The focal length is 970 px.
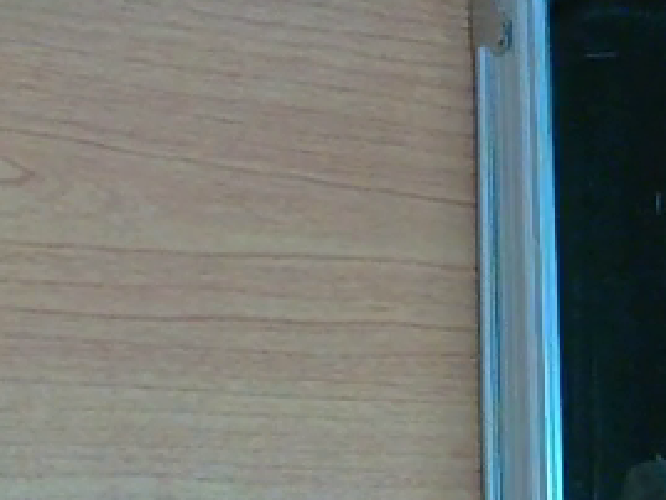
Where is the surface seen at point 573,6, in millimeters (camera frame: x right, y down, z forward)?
(65, -68, 277)

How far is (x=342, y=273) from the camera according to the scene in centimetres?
27.9

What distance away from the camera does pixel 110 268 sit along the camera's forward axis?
9.86 inches

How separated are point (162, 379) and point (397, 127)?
10.0 centimetres

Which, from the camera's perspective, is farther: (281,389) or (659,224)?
(659,224)

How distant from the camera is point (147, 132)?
25.6 cm

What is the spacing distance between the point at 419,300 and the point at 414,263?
1.1 cm

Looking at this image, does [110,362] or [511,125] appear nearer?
[110,362]

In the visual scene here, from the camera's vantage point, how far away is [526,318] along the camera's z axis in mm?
277

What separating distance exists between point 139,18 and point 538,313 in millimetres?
133

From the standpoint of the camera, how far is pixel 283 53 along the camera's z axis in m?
0.27

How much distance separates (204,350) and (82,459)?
4.2 centimetres

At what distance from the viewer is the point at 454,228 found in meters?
0.29

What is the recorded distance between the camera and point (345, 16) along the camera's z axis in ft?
0.93

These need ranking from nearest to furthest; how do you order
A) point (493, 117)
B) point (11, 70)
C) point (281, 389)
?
point (11, 70) → point (281, 389) → point (493, 117)

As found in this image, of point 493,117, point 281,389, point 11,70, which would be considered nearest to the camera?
point 11,70

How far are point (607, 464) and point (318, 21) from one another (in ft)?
0.48

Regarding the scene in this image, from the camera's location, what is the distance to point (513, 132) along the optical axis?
0.28 m

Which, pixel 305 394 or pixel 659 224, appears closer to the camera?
pixel 305 394

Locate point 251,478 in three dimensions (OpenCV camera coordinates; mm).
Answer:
(-23, 61, 266)

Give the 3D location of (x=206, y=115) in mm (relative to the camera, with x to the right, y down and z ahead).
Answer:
(-35, -37, 263)

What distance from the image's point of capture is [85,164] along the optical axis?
248 mm
